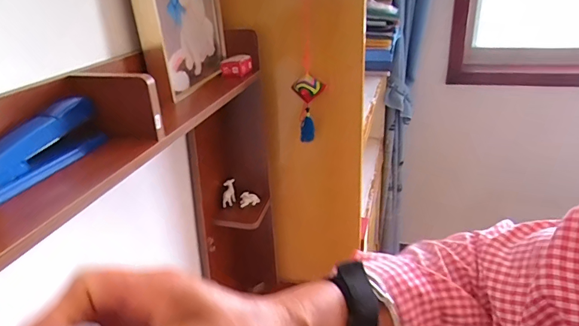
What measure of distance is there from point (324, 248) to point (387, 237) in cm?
106.9

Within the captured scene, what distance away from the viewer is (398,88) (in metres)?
1.49

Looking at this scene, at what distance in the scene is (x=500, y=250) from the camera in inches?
12.17

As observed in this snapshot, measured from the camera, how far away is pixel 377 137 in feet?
5.35

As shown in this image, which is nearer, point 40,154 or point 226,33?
point 40,154

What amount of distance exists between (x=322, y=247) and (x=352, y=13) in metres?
0.52

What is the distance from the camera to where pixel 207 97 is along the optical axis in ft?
2.39

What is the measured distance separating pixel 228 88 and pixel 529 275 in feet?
1.82

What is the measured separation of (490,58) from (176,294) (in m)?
1.52

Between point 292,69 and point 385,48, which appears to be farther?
point 385,48

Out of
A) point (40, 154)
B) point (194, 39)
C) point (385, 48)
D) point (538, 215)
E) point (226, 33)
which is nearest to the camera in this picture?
point (40, 154)

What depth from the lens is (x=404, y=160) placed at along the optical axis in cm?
169.8

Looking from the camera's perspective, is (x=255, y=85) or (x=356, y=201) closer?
(x=255, y=85)

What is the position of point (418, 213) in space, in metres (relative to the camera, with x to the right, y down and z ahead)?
(0.591, 0.229, 1.885)

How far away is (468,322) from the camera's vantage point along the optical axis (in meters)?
0.30

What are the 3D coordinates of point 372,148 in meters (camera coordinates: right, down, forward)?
(0.312, -0.053, 1.546)

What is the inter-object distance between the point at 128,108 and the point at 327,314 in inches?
12.71

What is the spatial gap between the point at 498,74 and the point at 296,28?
941mm

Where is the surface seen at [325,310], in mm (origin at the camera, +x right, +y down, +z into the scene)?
(23, 93, 258)

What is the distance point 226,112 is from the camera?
84.2 cm

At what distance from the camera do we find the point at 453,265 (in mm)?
322

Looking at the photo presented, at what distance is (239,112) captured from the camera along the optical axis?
84.0 cm

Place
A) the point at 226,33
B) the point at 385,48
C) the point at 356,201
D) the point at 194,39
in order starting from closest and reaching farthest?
the point at 194,39 → the point at 226,33 → the point at 356,201 → the point at 385,48
